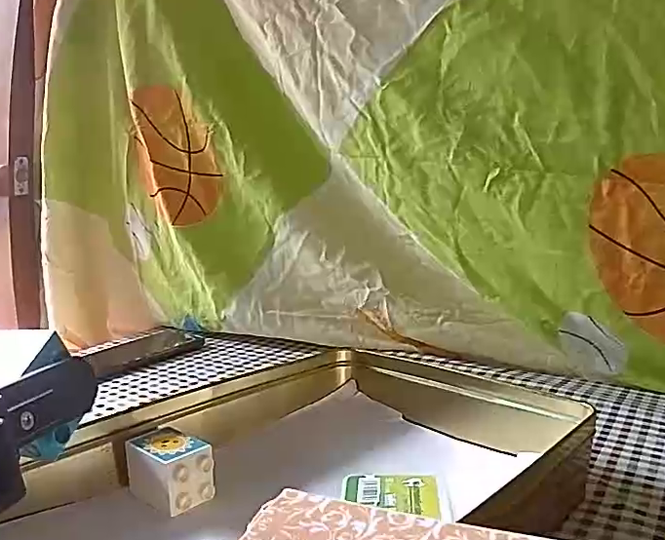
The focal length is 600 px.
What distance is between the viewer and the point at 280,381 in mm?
391

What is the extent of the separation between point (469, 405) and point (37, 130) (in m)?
0.71

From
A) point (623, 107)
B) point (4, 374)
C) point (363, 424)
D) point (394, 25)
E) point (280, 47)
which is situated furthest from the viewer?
point (280, 47)

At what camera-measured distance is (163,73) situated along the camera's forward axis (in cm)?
64.2

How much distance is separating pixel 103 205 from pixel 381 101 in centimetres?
39.3

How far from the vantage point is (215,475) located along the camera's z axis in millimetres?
322

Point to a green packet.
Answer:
(401, 491)

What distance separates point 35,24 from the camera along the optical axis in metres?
0.72

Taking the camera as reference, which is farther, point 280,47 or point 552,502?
point 280,47

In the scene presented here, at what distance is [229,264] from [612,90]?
410 mm

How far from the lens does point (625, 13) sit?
1.378ft

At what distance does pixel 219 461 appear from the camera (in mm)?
338

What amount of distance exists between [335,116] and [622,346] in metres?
0.33

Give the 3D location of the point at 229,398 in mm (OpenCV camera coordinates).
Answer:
(-64, 77, 361)

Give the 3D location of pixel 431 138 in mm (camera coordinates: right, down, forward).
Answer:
(83, -116, 513)

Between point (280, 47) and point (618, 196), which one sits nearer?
point (618, 196)

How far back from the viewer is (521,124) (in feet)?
1.55

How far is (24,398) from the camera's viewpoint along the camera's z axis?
0.15 metres
